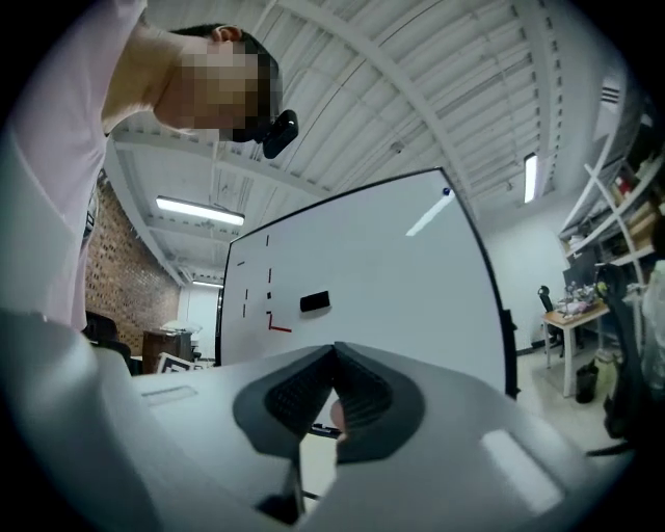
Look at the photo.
The camera is separated from the spot at pixel column 370, row 137 by 142 cm.
The 3D distance between the spot at pixel column 450, row 209 and the spot at pixel column 298, row 122 comes to 160 cm.
The estimated depth of the spot at pixel column 450, row 209 from the camera is 45 cm.
The spot at pixel column 298, row 122 sits 120 cm from the camera.
Relative to the camera, the spot at pixel column 316, row 267 sits at a depth of 58 cm.
Of the spot at pixel column 303, row 225 and the spot at pixel column 192, row 293, the more remote from the camera is the spot at pixel column 192, row 293.
Measured in 3D, the distance from the spot at pixel column 263, row 320 to the spot at pixel column 370, row 137 is 194 cm.
The spot at pixel column 263, row 320 sits 61 cm from the camera.
